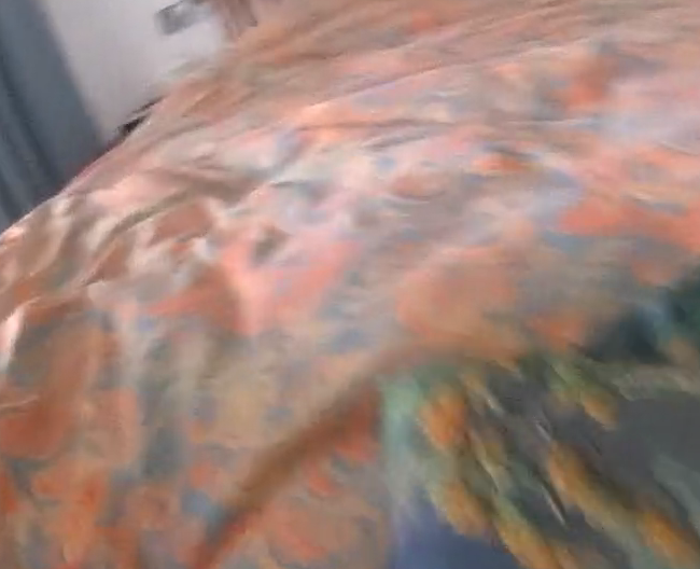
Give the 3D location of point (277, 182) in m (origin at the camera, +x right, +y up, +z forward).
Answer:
(-0.078, 0.106, 0.688)

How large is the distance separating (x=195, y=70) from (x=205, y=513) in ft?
5.12

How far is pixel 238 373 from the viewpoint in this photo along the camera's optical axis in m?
0.39

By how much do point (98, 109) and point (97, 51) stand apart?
0.815 feet

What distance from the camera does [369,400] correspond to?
1.065 ft

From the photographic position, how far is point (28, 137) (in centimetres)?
222.0

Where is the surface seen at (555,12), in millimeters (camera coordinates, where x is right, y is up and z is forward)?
(329, 513, 1118)

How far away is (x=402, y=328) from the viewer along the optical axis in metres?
0.37

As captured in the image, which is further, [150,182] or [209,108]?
[209,108]

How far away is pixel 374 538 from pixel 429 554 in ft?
0.12

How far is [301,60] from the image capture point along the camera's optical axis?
1.38 metres

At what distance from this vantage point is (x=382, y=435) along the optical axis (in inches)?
11.67

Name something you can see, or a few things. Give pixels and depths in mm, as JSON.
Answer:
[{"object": "orange paisley bedspread", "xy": [141, 405], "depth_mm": 404}]

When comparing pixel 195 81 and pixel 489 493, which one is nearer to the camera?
pixel 489 493

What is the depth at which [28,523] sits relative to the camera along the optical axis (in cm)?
34.2

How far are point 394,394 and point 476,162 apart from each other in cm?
30.3

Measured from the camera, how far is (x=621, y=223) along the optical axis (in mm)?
393

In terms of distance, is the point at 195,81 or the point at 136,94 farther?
the point at 136,94
